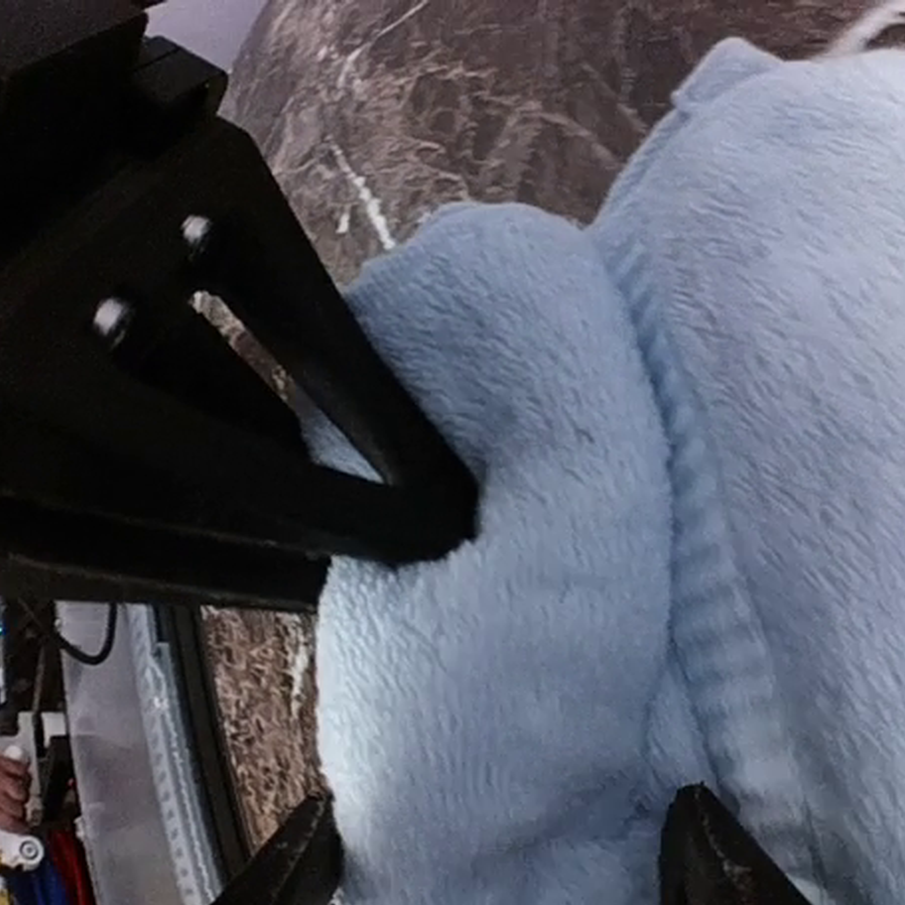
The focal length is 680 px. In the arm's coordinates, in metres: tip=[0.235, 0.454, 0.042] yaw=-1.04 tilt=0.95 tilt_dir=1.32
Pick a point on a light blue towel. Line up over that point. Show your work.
Light blue towel: at (806, 425)
Spot straight below the gripper: (510, 822)
Offset right in the image ≈ 0.042 m
Offset up in the image ≈ 0.056 m
Image right, in the arm's axes = (cos(yaw), sin(yaw)) = (cos(-1.04), sin(-1.04)) = (0.506, -0.862)
Image up, in the arm's axes = (-sin(yaw), cos(yaw)) = (0.862, 0.506)
Move = offset right × image right + offset up × image up = 0.042 × (0.506, -0.862) + 0.056 × (0.862, 0.506) = (0.070, -0.008) m
Goal = tip + move = (0.235, 0.454) + (0.070, -0.008) = (0.305, 0.446) m
Length of the move = √(0.070² + (-0.008)²) = 0.070 m
Lined up before moving (within 0.02 m)? 0.070 ≥ 0.02, so no
